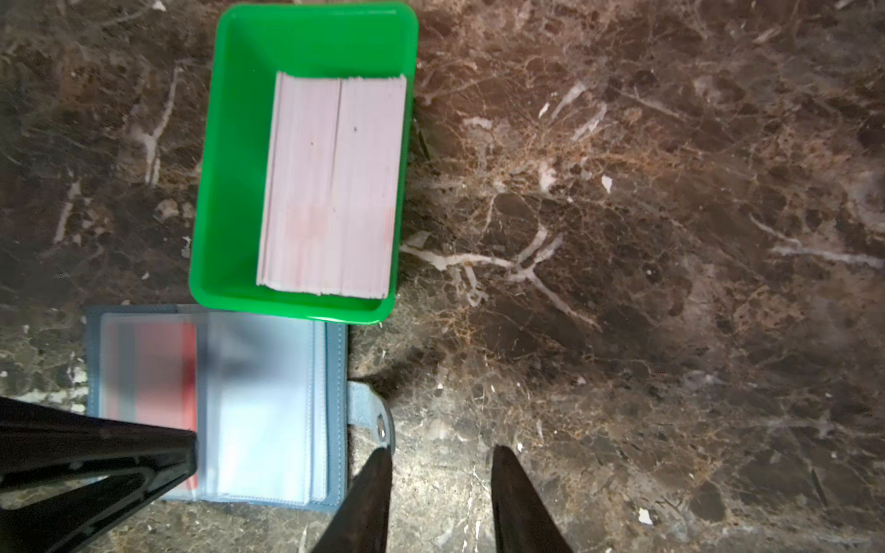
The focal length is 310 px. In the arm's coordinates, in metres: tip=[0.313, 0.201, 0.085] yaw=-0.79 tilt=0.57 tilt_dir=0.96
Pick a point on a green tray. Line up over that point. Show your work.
Green tray: at (231, 144)
Spot straight below the gripper: (455, 400)
Error right in the picture ≈ -0.107 m
Error up in the picture ≈ 0.117 m
Picture right, in the arm's axes = (cos(yaw), sin(yaw)) = (cos(-0.79), sin(-0.79)) = (0.704, -0.710)
Picture up, in the arm's axes = (-sin(yaw), cos(yaw)) = (0.710, 0.704)
Move = error right · picture right + error up · picture up = -0.107 · (0.704, -0.710) + 0.117 · (0.710, 0.704) = (0.008, 0.158) m
Goal = tip + move = (0.313, 0.201) + (0.008, 0.158) = (0.321, 0.359) m
Distance to move = √(0.008² + 0.158²) = 0.158 m
Already lined up (within 0.02 m)? 0.158 ≥ 0.02, so no
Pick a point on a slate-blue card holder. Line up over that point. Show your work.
Slate-blue card holder: at (268, 406)
Spot straight below the gripper: (455, 400)
Error right in the picture ≈ -0.104 m
Error up in the picture ≈ -0.005 m
Picture right, in the arm's axes = (cos(yaw), sin(yaw)) = (cos(-0.79), sin(-0.79)) = (0.704, -0.710)
Picture up, in the arm's axes = (-sin(yaw), cos(yaw)) = (0.710, 0.704)
Move = error right · picture right + error up · picture up = -0.104 · (0.704, -0.710) + (-0.005) · (0.710, 0.704) = (-0.077, 0.070) m
Goal = tip + move = (0.313, 0.201) + (-0.077, 0.070) = (0.236, 0.271) m
Distance to move = √((-0.077)² + 0.070²) = 0.104 m
Already lined up (within 0.02 m)? 0.104 ≥ 0.02, so no
